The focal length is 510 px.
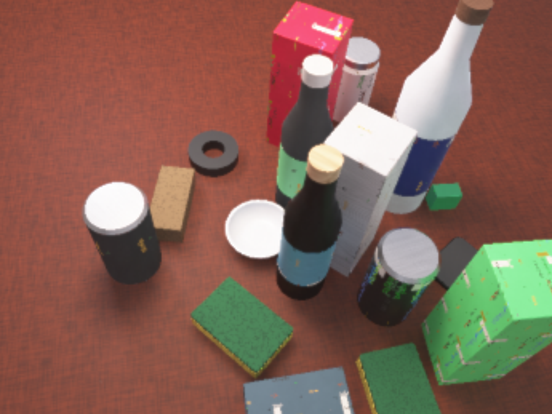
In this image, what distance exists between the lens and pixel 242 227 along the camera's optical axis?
2.168 feet

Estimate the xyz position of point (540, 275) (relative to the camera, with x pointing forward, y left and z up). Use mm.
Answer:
(431, -226, -59)

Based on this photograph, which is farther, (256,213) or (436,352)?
(256,213)

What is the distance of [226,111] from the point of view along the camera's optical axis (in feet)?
2.568

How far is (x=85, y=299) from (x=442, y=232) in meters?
0.457

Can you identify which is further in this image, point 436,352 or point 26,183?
point 26,183

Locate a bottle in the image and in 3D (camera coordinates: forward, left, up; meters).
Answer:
(311, 227), at (0.489, -0.035, -0.020)

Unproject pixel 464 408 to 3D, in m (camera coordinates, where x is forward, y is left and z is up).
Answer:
(0.552, -0.206, -0.219)

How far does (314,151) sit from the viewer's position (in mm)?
443

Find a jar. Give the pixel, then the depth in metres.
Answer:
[357,75], 0.696 metres

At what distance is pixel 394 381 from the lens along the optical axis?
21.29 inches

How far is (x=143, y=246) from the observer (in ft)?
1.827

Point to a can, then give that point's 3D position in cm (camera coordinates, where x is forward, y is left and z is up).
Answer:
(397, 275), at (50.3, -12.1, -6.8)

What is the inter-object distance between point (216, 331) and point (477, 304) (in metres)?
0.271

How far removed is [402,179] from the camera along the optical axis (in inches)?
24.98

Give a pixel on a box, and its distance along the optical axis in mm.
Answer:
(504, 310), 420 mm

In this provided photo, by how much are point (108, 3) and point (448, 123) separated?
0.666 meters

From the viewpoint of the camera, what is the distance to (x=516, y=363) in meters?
0.526

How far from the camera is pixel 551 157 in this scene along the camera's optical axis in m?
0.768

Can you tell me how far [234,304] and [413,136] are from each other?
0.880 ft
